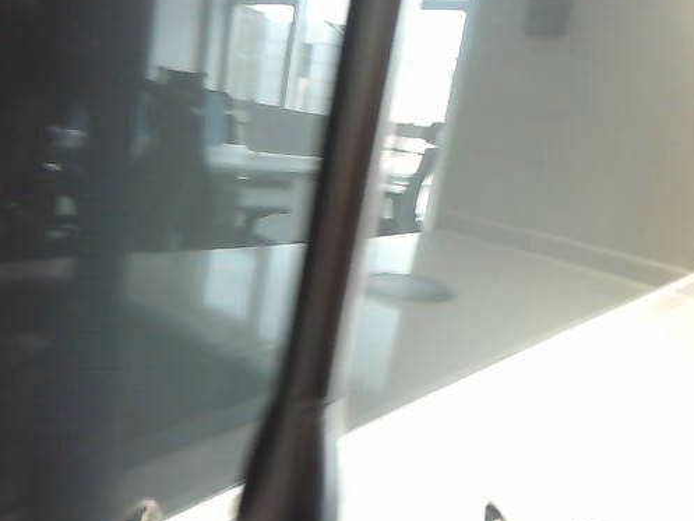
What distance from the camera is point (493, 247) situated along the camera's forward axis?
0.51 meters

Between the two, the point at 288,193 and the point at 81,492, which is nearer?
the point at 81,492

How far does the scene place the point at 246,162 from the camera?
28.3 cm

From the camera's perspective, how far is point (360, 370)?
1.331 ft

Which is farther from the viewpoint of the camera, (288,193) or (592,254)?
(592,254)

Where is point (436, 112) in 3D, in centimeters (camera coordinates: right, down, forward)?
(5.6, -9.3, 39.9)

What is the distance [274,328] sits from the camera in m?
0.33

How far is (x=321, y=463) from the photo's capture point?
0.719 ft

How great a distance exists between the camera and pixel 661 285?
3.253 feet

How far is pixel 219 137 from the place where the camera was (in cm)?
26.9

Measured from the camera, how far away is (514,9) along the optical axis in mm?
442

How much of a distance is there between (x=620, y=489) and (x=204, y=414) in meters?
0.34

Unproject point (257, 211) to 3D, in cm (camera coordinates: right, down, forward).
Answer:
(-4.1, -2.3, 29.7)

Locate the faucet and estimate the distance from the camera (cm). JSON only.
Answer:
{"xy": [334, 243], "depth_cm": 20.7}

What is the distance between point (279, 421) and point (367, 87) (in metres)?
0.12

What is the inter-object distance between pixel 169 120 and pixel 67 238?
0.189 ft

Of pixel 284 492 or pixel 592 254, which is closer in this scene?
pixel 284 492

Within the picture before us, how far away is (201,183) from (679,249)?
0.97 meters
